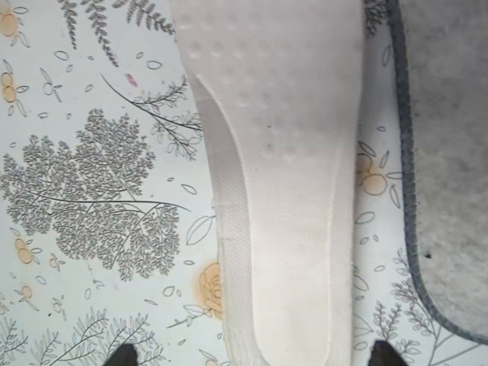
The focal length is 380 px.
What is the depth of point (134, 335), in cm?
22.1
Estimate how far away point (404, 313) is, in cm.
16.2
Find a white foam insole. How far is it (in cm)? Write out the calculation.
Position in the image: (265, 38)
Endpoints: (201, 122), (361, 97)
Size in pixels = sqrt((361 - 201)^2 + (122 - 97)^2) = 162 px
True size: about 7.3 cm
Depth = focal length * true size / size in pixels = 380 * 7.3 / 162 = 17.1 cm
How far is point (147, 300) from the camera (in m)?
0.213
